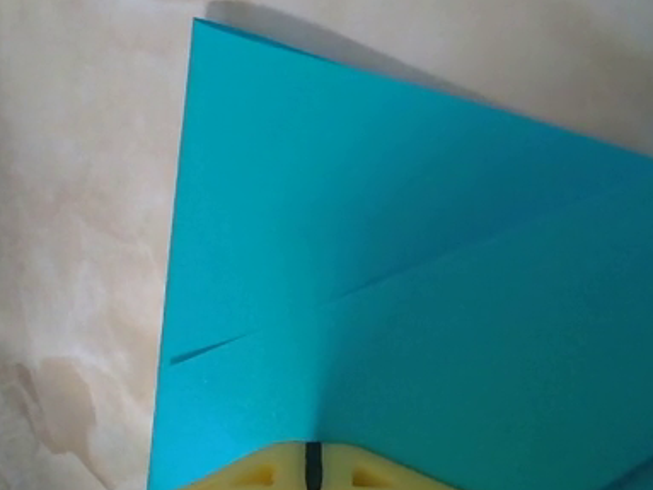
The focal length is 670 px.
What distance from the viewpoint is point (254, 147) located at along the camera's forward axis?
0.091m

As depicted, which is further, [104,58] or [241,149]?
[104,58]

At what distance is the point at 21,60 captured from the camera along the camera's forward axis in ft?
0.448

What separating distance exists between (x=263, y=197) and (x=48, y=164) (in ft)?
0.219

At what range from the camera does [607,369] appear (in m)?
0.065

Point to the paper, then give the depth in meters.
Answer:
(450,270), 0.074 meters

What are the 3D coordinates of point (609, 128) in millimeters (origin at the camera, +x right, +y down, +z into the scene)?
(26, -11, 61)

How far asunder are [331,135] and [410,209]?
14 millimetres

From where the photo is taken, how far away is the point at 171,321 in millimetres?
114

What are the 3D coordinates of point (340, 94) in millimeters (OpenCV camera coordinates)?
(2, -18, 80)

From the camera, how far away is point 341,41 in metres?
0.080

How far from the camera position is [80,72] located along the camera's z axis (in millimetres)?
121

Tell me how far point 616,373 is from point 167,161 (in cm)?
7.4

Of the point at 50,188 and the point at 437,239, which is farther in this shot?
the point at 50,188

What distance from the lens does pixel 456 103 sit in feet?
0.229

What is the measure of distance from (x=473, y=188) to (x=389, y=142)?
0.038 ft

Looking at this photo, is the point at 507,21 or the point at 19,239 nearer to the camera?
the point at 507,21

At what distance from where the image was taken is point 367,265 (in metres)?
0.082
